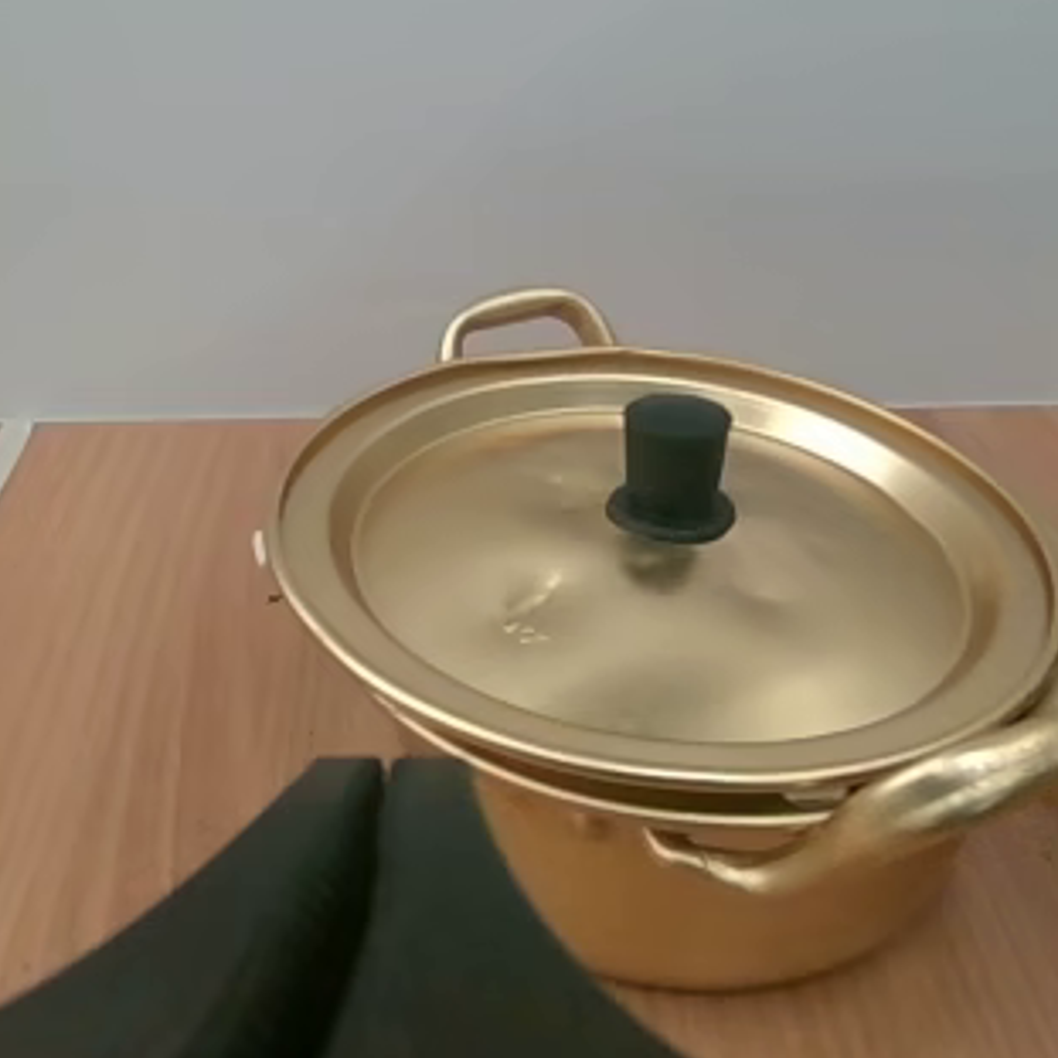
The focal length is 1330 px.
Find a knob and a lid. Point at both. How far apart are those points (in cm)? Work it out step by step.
Knob: pixel (668, 501), depth ≈ 27.5 cm
Lid: pixel (753, 586), depth ≈ 26.5 cm
Difference in the image plane ≈ 2.3 cm
Depth difference = 27.5 - 26.5 = 1.0 cm
Straight-line distance = √(difference in the image plane² + depth difference²) = √(2.3² + 1.0²) = 2.5 cm
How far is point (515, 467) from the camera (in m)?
0.307
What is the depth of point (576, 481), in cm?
29.8
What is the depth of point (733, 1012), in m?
0.268
